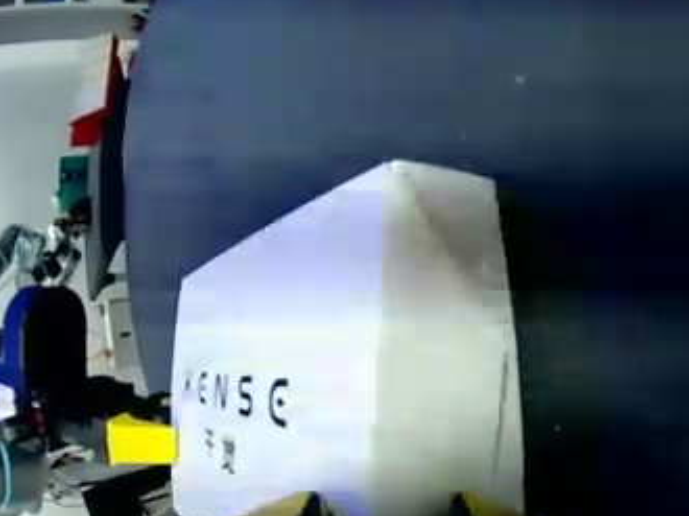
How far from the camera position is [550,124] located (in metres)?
0.113

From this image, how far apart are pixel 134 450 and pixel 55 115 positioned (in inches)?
132.30

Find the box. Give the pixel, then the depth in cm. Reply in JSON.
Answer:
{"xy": [349, 333], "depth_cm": 10.0}

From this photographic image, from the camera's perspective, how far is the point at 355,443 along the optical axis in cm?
9.2

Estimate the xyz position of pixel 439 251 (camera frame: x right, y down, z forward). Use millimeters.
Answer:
(22, -2, 102)

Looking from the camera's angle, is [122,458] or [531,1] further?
[122,458]

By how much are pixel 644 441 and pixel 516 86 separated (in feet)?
0.361

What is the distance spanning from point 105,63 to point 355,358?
144.9 cm

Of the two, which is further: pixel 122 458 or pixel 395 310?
pixel 122 458

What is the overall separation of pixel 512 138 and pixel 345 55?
101 millimetres

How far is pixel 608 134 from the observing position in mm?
99

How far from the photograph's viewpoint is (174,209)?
0.429m

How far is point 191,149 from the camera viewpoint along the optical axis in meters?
0.381

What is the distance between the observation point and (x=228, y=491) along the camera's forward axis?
5.92 inches

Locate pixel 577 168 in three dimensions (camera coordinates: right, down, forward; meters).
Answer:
(0.063, -0.027, 0.107)

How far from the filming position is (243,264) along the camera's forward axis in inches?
6.28

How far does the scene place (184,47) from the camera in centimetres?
41.5

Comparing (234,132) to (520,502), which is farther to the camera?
(234,132)
